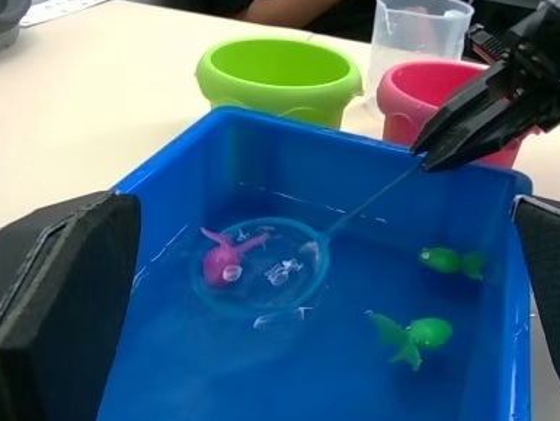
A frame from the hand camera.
Q1. From the camera's point of view, is point [28, 264] more than 2.6cm away?
A1. yes

Q2. Which of point [511, 85] and point [425, 241] is at the greater distance from the camera? Use a full sentence.
A2. Between point [511, 85] and point [425, 241], the one lying at greater depth is point [425, 241].

Q3. Distance of point [380, 143] relative to point [28, 264]? Use a full sentence.
A3. Point [380, 143] lies at a distance from point [28, 264] of about 26.5cm.

Q4. What's the distance from my viewpoint to point [470, 391]? Use a full sentence.
A4. The estimated depth of point [470, 391] from the camera is 23.8cm.

Q5. Point [384, 56] and point [380, 143]: which one is nearer to the camera? Use a full sentence.
A5. Looking at point [384, 56] and point [380, 143], the camera sits closer to point [380, 143].

